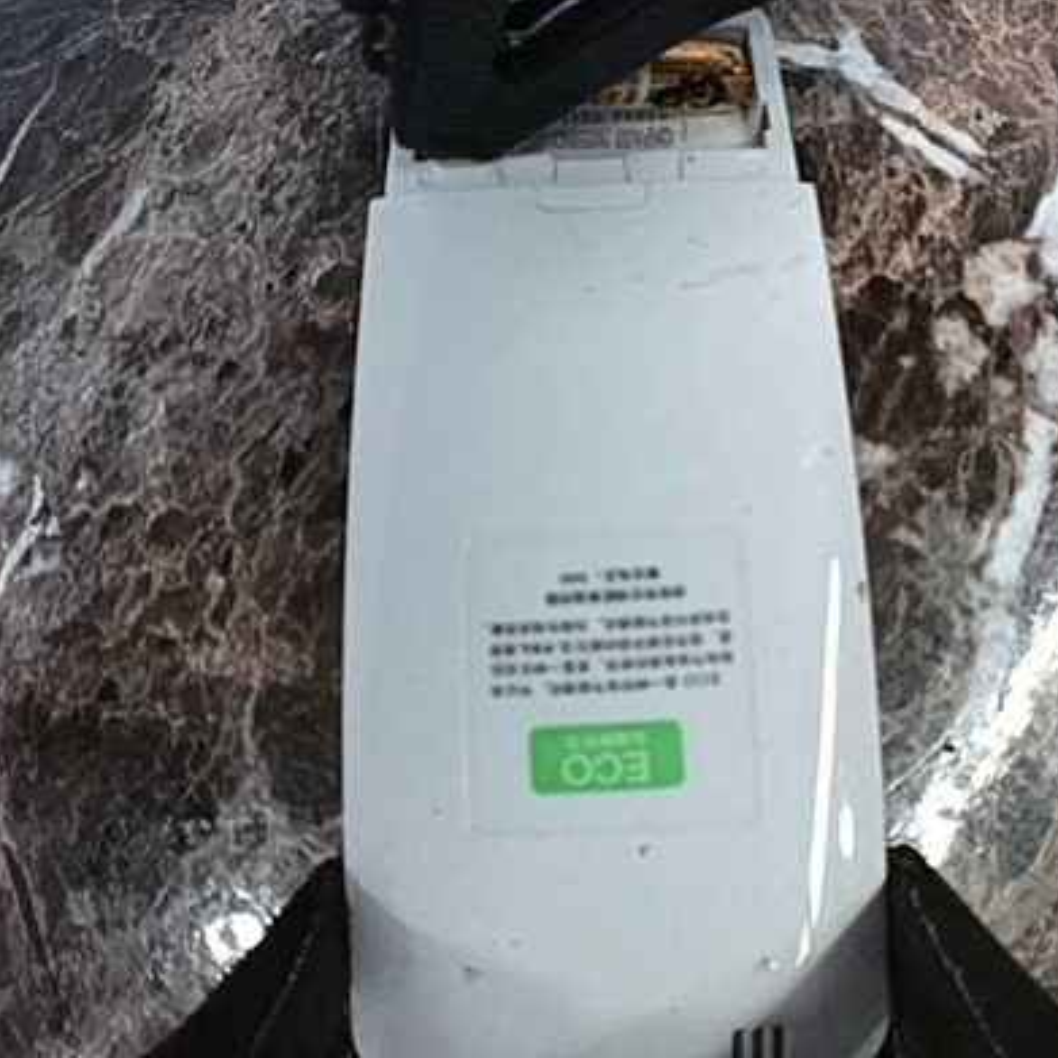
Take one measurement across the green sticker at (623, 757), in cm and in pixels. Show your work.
Physical size: about 1.5 cm
Edges: (530, 762), (682, 754)
Size in the image = sqrt((682 - 530)^2 + (762 - 754)^2) = 152 px
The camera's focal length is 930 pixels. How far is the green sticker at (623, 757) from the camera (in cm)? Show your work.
Distance = focal length * physical size / size in the image = 930 * 1.5 / 152 = 9.2 cm
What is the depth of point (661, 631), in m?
0.090
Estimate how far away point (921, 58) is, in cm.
13.5
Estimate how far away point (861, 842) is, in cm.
8.2
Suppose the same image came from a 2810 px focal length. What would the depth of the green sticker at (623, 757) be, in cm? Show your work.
Distance = focal length * physical size / size in the image = 2810 * 1.5 / 152 = 27.7 cm
